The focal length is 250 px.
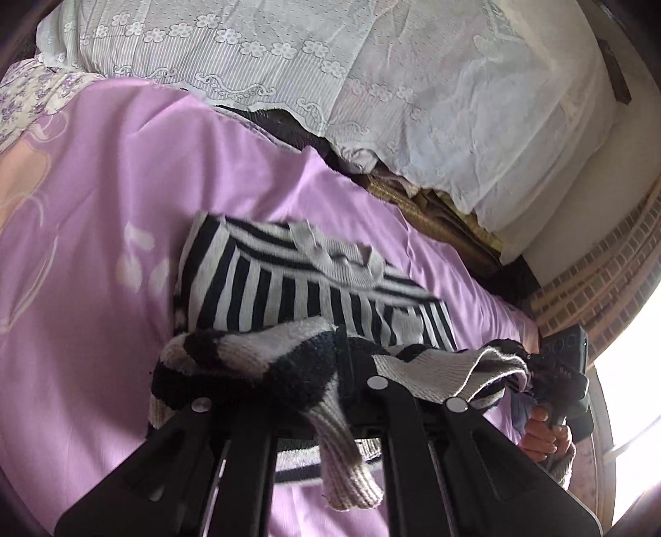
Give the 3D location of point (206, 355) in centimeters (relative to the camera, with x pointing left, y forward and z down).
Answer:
(4.7, 8.6, 3.2)

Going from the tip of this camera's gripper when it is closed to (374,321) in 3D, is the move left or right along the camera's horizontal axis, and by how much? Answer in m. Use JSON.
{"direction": "right", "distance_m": 0.057}

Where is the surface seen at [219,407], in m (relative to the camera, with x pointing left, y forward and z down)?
(0.038, 0.074, 0.048)

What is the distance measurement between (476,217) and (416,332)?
0.547 metres

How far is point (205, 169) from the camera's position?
0.275 metres

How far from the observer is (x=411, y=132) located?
50.4 cm

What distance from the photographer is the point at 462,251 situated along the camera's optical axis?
78.8 centimetres

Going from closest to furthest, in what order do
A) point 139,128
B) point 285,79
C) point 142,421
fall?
point 142,421, point 139,128, point 285,79

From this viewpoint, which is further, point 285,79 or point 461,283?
point 461,283

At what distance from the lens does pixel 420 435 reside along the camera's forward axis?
58 mm

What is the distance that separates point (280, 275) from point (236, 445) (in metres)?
0.221

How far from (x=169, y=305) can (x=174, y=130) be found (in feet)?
0.870

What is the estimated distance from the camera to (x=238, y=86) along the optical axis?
404 mm

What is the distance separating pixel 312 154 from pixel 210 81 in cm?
29.5

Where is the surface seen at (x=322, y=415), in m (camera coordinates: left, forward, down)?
(0.002, 0.072, 0.046)

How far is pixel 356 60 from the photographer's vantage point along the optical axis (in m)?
0.393

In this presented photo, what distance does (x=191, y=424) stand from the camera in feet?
0.203

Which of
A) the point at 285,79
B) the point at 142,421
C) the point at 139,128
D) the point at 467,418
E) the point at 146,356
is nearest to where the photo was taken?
the point at 467,418

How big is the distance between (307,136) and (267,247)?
0.375 m

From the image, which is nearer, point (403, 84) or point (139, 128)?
point (139, 128)

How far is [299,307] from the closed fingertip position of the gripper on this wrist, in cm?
13.1

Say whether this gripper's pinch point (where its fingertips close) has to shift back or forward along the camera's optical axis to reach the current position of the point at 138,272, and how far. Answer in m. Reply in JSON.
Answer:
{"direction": "forward", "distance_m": 0.026}

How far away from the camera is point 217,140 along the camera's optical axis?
30.9cm

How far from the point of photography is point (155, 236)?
18.3 cm

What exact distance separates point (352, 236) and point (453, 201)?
39.3cm

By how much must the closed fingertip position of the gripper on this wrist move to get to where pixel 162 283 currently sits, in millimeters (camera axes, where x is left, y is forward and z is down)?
(129, 37, -26)

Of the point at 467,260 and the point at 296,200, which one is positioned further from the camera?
the point at 467,260
